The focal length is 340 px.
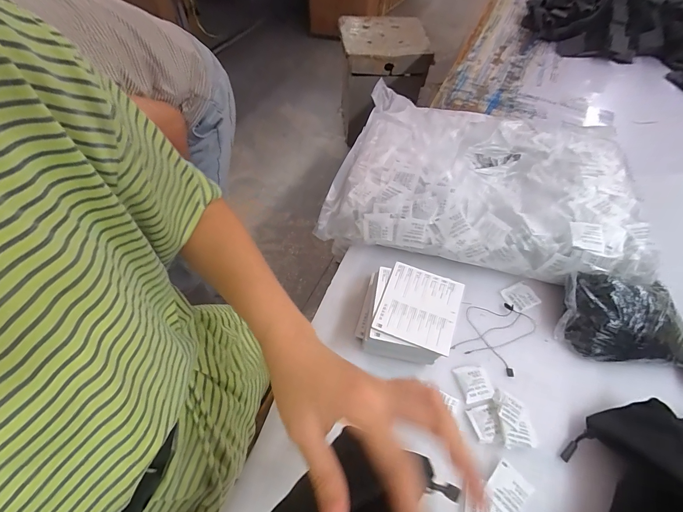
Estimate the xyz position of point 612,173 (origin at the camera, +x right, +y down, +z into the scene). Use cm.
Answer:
(41.5, -12.6, 51.9)

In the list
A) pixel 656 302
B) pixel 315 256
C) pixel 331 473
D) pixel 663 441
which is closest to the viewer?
pixel 331 473

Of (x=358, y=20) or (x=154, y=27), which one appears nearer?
(x=154, y=27)

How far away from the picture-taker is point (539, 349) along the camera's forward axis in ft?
1.466

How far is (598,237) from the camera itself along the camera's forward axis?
445 mm

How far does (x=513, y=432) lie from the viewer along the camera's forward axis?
37.5cm

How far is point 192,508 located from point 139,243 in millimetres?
227

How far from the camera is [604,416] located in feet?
1.249

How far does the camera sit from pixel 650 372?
426 millimetres

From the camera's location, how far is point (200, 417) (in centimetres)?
30.3

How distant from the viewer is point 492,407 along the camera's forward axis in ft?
1.307

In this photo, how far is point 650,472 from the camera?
1.043 feet

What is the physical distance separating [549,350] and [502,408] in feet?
0.383

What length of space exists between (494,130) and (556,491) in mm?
516

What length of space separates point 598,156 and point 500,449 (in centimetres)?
47.7

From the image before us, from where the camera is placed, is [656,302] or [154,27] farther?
[154,27]

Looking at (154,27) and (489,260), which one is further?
(154,27)

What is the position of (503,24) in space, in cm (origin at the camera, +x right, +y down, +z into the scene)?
(51.7, -73.9, 108.3)

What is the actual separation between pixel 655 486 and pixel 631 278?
0.784 ft

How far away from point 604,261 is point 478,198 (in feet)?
0.583

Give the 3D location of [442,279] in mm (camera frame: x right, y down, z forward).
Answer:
(128, 30, 431)

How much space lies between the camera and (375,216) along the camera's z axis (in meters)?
0.493

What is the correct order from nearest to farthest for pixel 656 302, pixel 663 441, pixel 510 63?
pixel 663 441
pixel 656 302
pixel 510 63
